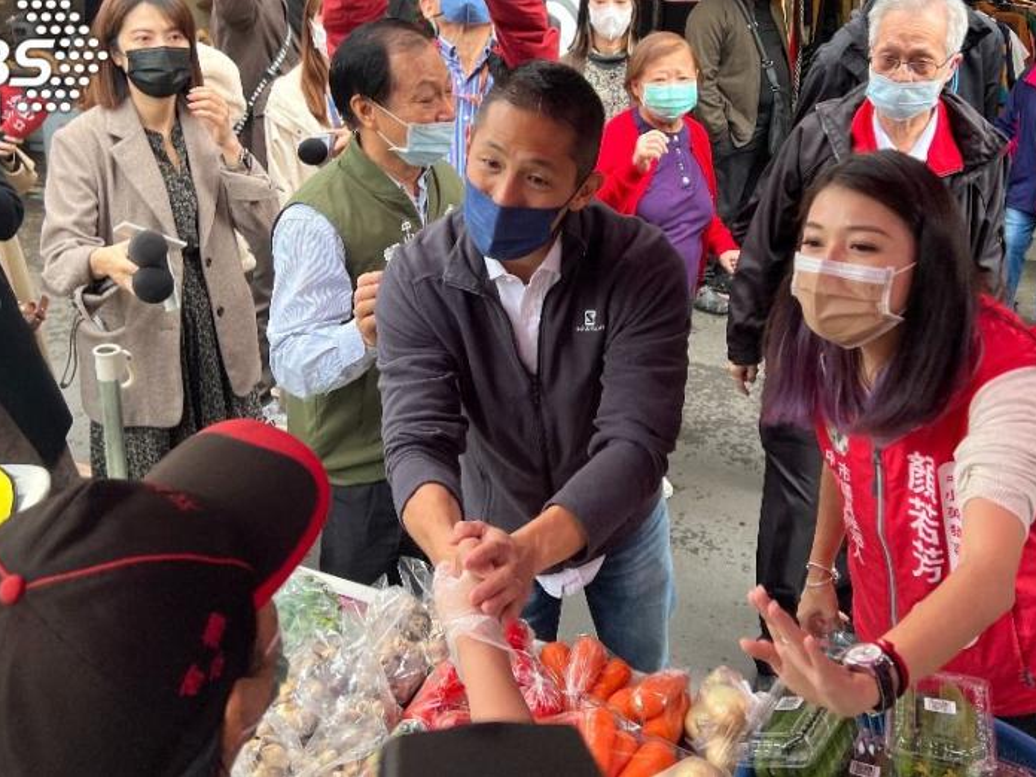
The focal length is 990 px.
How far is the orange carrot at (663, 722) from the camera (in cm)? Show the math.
Edge pixels: (642, 726), (684, 726)
True span ≈ 6.6 cm
Apparent span = 684 - 642 = 42 px
Depth = focal length · true span / apparent span = 990 · 6.6 / 42 = 155.6 cm
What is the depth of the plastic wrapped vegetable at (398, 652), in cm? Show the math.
Edge pixels: (385, 589), (416, 690)
True span ≈ 18.7 cm
Apparent span = √((416 - 385)² + (690 - 589)²) = 106 px
Depth = focal length · true span / apparent span = 990 · 18.7 / 106 = 174.7 cm
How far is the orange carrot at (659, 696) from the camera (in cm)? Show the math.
Edge pixels: (630, 697), (688, 697)
True span ≈ 9.3 cm
Apparent span = 688 - 630 = 58 px
Depth = focal length · true span / apparent span = 990 · 9.3 / 58 = 158.7 cm
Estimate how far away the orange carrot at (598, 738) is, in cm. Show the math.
Edge pixels: (582, 709), (611, 773)
True span ≈ 10.4 cm
Apparent span = √((611 - 582)² + (773 - 709)²) = 70 px
Depth = focal length · true span / apparent span = 990 · 10.4 / 70 = 147.1 cm
